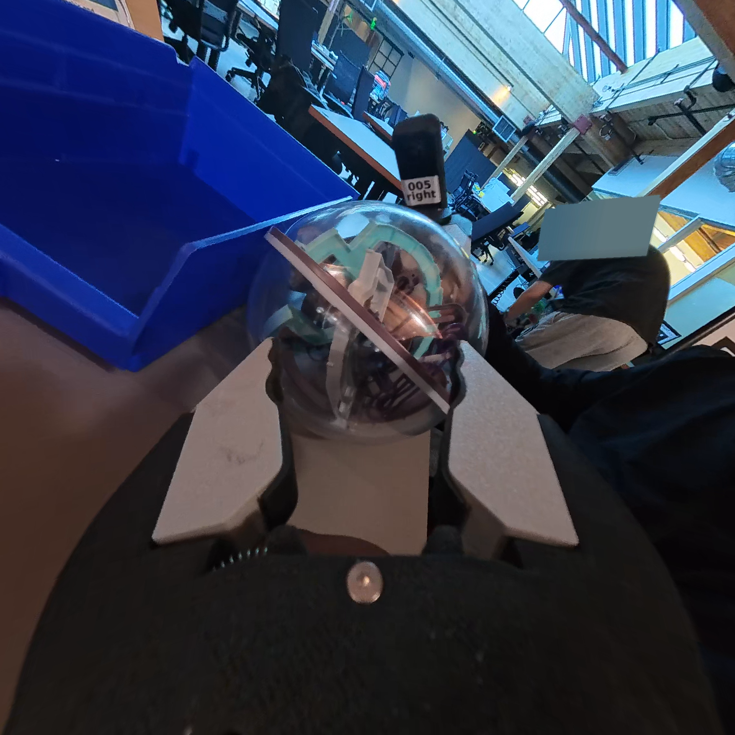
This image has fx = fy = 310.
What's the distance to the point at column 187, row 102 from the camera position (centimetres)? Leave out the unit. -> 33.1
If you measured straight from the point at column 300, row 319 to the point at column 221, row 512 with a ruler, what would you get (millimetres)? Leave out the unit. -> 96
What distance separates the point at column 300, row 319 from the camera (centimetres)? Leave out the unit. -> 14.4
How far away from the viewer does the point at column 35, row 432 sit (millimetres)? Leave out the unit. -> 143
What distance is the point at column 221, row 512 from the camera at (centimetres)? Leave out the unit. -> 6.4
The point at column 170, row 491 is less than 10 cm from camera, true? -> yes
